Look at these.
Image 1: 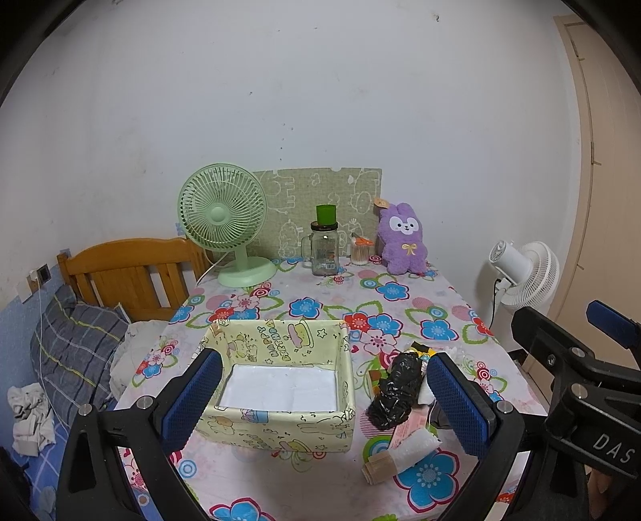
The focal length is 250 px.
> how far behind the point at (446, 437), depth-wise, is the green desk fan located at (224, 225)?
265 millimeters
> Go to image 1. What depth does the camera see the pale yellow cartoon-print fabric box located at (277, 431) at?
222 millimeters
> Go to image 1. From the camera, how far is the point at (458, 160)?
662 millimeters
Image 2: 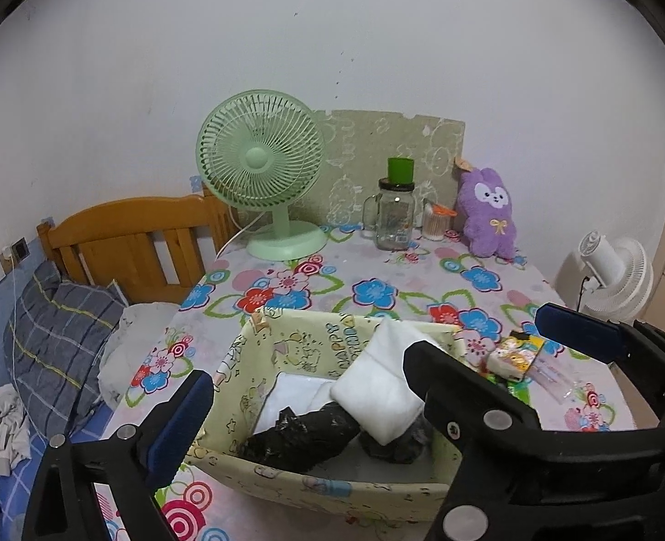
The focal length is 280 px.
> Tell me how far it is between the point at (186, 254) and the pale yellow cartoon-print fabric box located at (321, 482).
760 millimeters
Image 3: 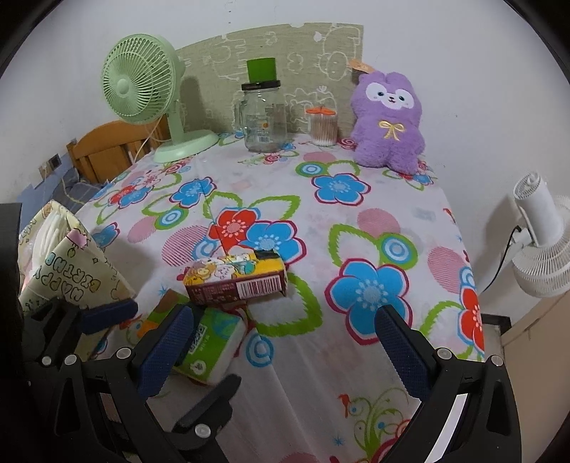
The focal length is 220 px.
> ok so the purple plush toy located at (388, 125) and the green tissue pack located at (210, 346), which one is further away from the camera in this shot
the purple plush toy
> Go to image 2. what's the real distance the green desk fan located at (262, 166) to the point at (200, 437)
383 millimeters
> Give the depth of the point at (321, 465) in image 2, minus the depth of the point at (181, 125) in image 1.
-366 millimeters
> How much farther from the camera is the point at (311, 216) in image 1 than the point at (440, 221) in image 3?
510 millimeters
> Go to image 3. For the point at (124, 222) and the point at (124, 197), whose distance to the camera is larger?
the point at (124, 197)
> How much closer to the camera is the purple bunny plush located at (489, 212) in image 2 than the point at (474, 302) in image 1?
380 millimeters
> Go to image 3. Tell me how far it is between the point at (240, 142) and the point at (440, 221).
433 millimeters
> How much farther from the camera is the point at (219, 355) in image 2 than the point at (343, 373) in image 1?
62 millimeters
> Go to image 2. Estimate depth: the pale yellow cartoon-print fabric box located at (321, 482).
124 millimeters
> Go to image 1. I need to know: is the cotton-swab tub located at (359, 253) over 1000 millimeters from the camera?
no
